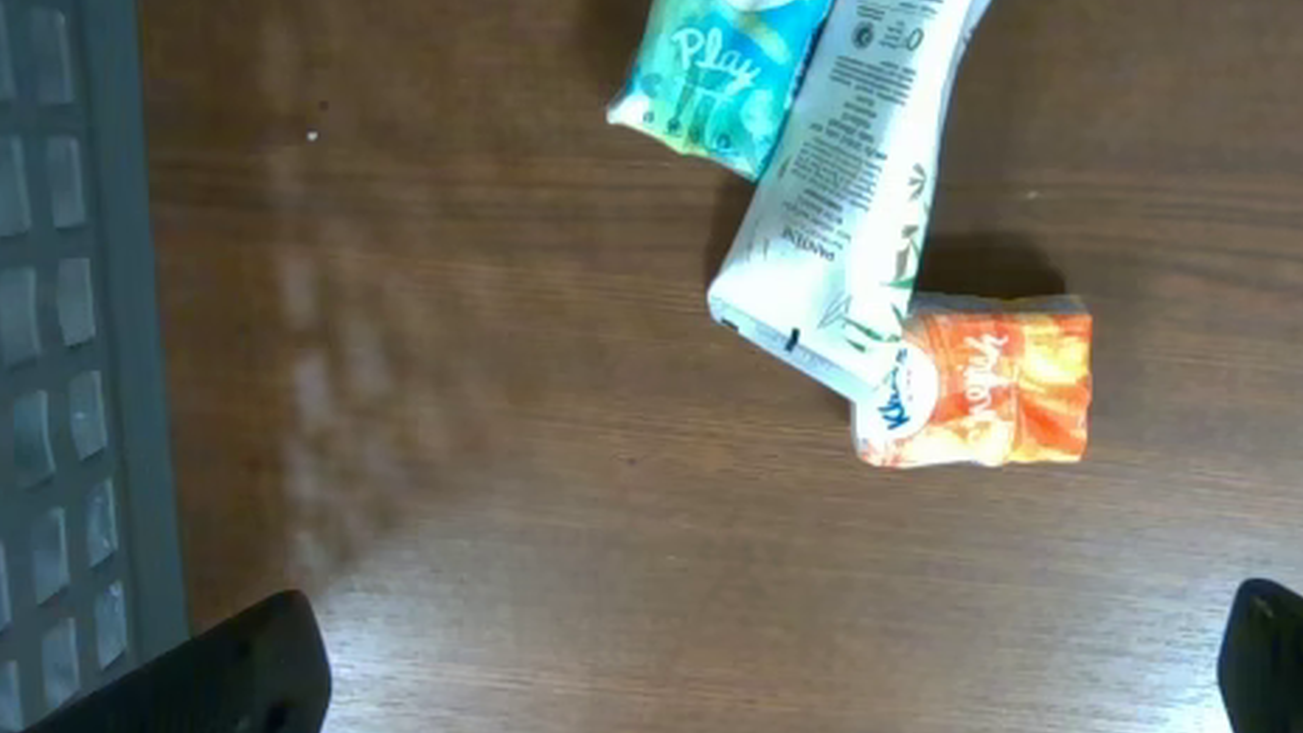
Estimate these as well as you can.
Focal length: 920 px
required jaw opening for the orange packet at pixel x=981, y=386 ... 0.060 m
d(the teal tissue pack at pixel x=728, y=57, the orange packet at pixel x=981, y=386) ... 0.128 m
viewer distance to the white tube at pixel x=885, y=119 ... 0.256 m
